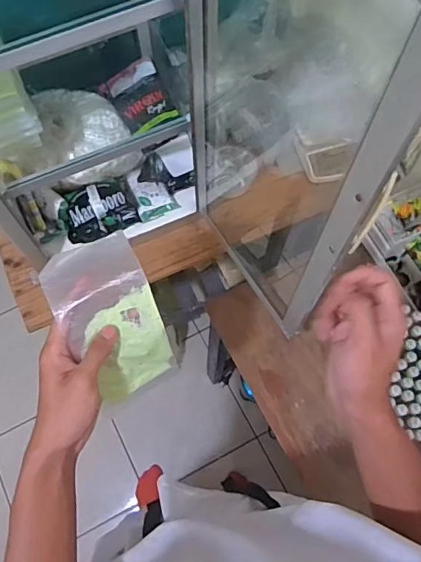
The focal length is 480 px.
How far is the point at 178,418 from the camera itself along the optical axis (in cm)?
154.6

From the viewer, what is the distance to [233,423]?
1.556m

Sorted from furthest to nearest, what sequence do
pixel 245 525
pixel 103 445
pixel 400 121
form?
pixel 103 445, pixel 245 525, pixel 400 121

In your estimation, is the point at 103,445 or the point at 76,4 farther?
the point at 103,445

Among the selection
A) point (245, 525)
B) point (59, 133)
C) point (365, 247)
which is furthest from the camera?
point (365, 247)

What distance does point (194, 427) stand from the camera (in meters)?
1.550

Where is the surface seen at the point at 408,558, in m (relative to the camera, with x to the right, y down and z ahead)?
(0.148, 0.209, 0.376)

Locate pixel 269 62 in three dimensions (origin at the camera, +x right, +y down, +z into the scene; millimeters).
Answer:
(109, -410, 909)

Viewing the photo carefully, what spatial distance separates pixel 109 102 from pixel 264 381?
0.575 m

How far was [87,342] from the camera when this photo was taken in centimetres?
48.4

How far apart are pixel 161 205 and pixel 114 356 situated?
424 mm

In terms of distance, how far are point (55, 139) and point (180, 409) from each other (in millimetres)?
1028

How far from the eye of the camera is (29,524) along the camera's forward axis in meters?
0.438

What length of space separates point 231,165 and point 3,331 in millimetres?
1124

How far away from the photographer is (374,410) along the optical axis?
0.445m

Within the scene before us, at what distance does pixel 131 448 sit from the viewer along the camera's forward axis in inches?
59.10

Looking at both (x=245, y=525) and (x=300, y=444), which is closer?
(x=245, y=525)

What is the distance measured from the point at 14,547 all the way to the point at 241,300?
0.623m

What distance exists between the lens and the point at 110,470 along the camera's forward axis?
4.791 ft

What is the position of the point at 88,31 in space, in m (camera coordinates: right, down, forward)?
(-0.135, -0.276, 0.521)

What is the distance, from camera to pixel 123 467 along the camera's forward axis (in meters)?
1.479

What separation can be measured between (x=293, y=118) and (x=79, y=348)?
665 mm

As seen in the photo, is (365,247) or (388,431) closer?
(388,431)
